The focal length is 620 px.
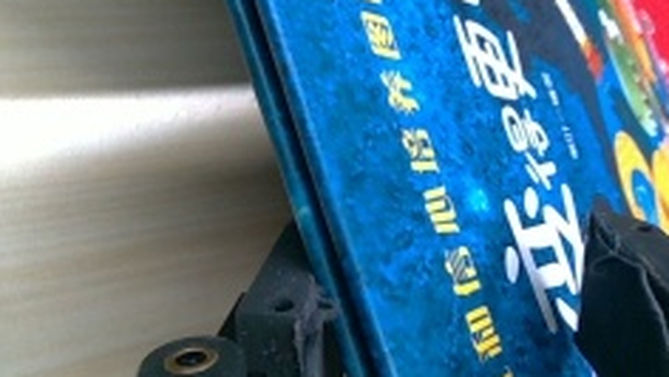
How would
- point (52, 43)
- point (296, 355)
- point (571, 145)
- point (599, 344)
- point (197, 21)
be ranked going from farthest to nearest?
1. point (197, 21)
2. point (52, 43)
3. point (571, 145)
4. point (599, 344)
5. point (296, 355)

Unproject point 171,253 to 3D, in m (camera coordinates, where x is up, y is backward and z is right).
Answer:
(-0.020, -0.194, -0.049)

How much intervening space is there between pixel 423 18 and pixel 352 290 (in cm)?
7.4

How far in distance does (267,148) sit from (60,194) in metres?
0.069

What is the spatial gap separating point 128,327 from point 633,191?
168mm

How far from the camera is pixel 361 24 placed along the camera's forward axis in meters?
0.102

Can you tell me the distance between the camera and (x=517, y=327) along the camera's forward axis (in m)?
0.101

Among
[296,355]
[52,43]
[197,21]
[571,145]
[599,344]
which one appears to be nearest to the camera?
[296,355]

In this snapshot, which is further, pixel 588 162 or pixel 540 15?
pixel 540 15

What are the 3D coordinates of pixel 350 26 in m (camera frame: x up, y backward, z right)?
(0.025, -0.100, 0.003)

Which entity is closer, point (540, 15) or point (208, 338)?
point (208, 338)

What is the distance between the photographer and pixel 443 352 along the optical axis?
3.30 inches

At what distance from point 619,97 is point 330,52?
0.180 m

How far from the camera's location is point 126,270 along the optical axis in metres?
0.185

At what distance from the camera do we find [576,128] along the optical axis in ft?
0.605

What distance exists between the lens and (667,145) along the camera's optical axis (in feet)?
0.852

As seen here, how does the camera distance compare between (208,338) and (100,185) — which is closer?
(208,338)

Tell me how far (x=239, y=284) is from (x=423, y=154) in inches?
4.59

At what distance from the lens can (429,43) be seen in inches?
4.98

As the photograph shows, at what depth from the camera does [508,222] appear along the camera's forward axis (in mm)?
120

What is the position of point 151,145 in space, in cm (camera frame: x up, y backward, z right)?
(1.3, -20.3, -5.7)

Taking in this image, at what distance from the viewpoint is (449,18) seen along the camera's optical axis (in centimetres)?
14.5

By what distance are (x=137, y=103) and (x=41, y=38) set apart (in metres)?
0.032
